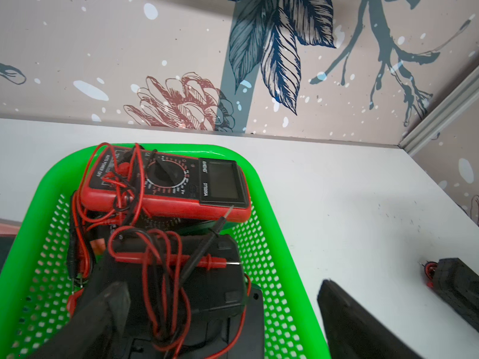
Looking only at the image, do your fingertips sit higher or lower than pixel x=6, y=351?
Higher.
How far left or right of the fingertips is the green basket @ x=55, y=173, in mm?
Left by 196 mm.
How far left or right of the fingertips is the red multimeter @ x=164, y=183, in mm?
Left by 68 mm.
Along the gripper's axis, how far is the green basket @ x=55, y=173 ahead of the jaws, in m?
0.148 m.
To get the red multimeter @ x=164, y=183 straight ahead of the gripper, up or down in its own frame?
Down.
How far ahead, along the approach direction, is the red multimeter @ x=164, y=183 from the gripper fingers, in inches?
5.5 in.
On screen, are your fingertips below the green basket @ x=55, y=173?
Yes.
